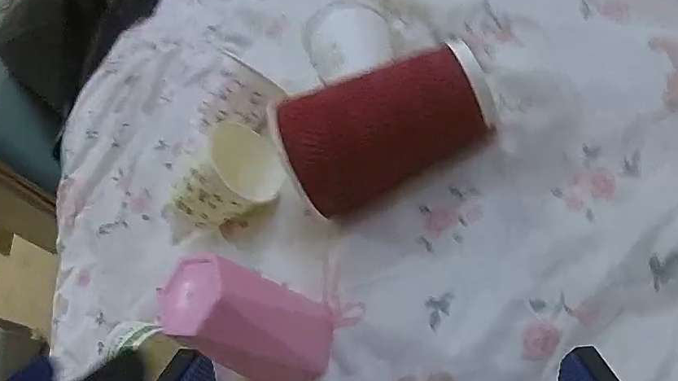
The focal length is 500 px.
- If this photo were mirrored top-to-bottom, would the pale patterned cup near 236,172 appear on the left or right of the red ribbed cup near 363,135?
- left
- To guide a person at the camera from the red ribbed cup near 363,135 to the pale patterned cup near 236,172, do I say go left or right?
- left
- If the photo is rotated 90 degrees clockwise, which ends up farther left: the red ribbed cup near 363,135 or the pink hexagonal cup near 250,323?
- the pink hexagonal cup
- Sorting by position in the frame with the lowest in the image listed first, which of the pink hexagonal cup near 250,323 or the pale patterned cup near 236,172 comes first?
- the pink hexagonal cup
